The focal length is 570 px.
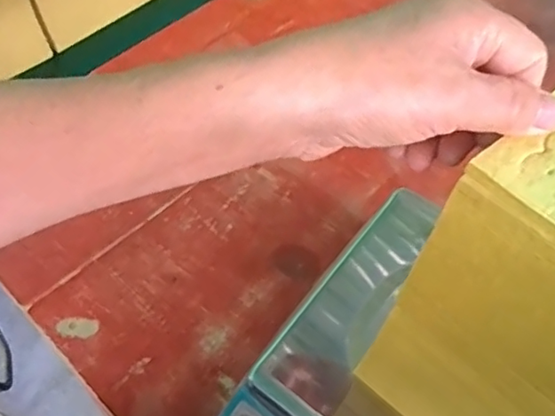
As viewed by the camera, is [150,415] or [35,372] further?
[35,372]

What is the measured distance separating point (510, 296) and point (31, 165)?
220 mm

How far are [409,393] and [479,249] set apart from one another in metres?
0.16

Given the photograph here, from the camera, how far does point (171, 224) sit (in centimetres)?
59.4

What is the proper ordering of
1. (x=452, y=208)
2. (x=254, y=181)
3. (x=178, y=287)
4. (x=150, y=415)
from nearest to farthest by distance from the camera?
1. (x=452, y=208)
2. (x=150, y=415)
3. (x=178, y=287)
4. (x=254, y=181)

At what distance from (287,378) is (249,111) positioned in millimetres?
443

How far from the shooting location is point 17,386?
50.41 inches

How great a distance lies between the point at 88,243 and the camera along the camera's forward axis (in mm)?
568

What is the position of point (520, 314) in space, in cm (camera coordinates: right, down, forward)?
(11.1, 4.9, 26.7)

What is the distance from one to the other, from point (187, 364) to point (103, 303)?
0.10m

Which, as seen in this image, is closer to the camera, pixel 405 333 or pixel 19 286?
pixel 405 333

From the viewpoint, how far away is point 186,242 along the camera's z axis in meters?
0.59

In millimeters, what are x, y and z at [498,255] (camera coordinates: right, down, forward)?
(96, 21, 256)

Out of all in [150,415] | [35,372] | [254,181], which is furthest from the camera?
[35,372]

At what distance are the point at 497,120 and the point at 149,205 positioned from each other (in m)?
0.43

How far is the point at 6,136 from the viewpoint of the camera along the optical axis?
238 mm

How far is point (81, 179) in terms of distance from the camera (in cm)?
24.4

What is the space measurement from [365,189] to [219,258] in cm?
17.8

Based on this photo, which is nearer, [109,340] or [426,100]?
[426,100]

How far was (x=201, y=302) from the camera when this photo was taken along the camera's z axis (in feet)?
1.81

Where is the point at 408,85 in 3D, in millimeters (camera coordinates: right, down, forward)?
(48, -45, 213)

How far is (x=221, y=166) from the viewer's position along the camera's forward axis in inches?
9.84

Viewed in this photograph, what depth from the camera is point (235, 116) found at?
224mm
